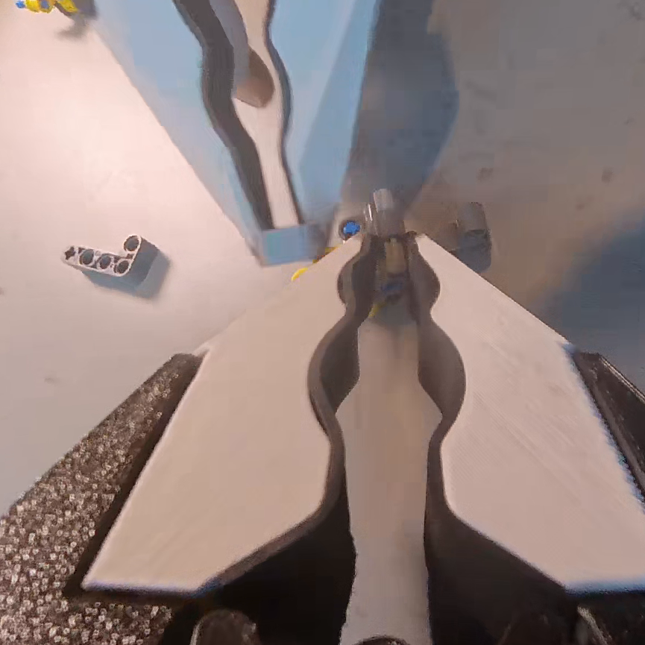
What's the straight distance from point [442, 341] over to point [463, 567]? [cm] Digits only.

3.9

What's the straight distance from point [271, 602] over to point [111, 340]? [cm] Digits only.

15.4

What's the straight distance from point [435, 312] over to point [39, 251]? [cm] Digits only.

18.1

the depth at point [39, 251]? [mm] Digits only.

237

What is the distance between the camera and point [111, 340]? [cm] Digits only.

20.9

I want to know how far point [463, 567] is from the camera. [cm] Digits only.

7.1

